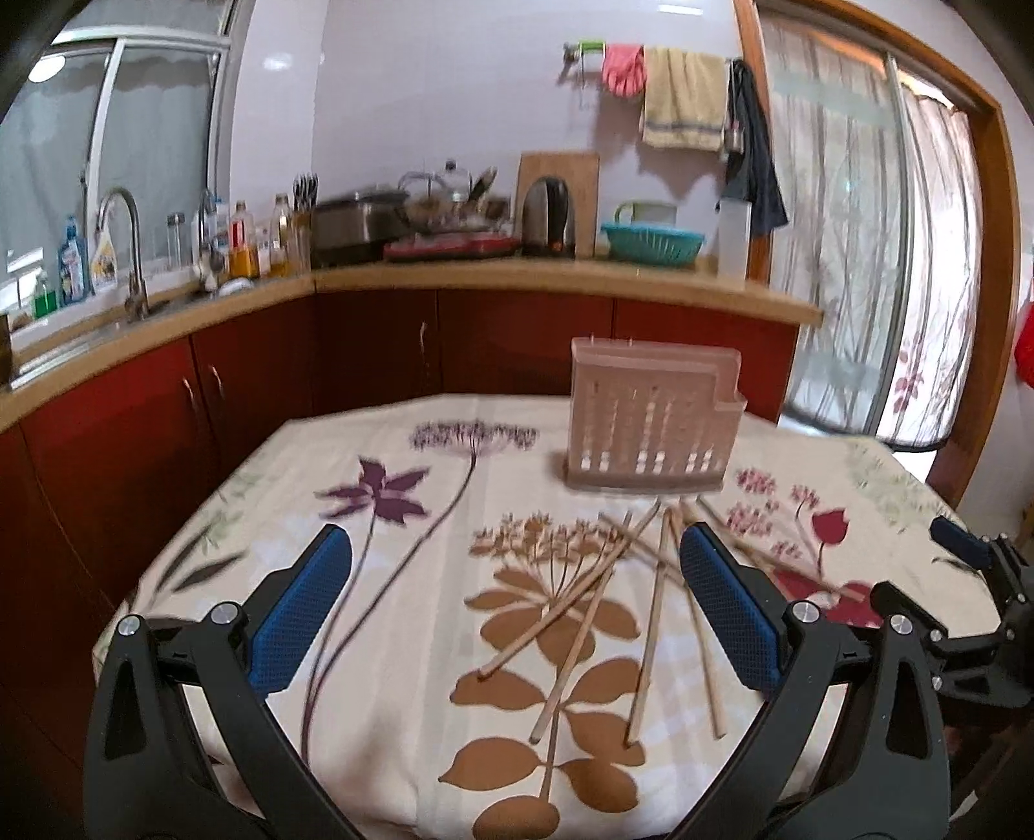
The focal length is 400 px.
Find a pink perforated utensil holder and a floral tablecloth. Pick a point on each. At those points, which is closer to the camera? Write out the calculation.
Pink perforated utensil holder: pixel (653, 420), depth ≈ 36.4 cm
Floral tablecloth: pixel (401, 582), depth ≈ 29.4 cm
Depths: 29.4 < 36.4
Closer to the camera: floral tablecloth
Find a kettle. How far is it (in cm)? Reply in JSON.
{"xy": [550, 217], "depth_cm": 90.7}
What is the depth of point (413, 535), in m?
0.347
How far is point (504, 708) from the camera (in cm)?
20.0
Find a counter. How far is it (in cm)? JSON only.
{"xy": [550, 278], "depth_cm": 69.8}
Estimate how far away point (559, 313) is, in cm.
73.4
